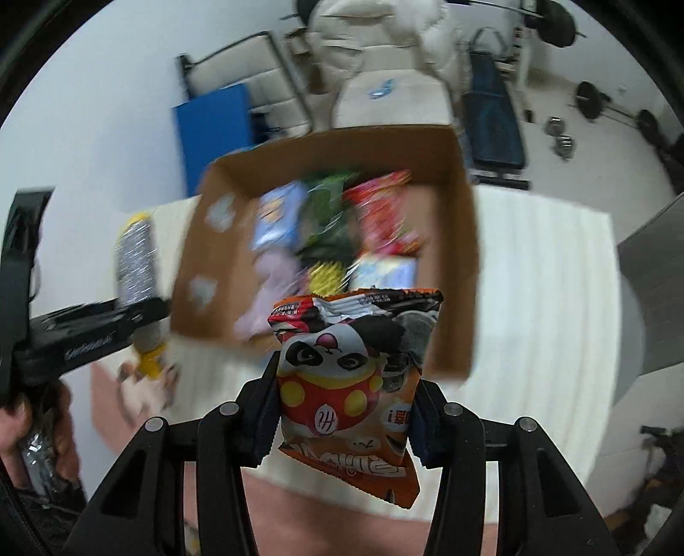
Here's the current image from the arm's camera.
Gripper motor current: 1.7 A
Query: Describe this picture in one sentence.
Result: A black gripper holds a snack bag above a table with an open box of assorted items, in a room with chairs and weightlifting equipment.
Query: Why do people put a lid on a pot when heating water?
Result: A lid keeps the heat in, so the water boils sooner.
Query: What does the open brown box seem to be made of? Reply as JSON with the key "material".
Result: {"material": "cardboard"}
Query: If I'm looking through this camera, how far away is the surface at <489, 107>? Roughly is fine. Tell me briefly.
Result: 0.89 m from the camera.
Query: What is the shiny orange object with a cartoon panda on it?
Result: It is a packaged snack bag.
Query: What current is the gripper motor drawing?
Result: The gripper motor is drawing 1.7 A.
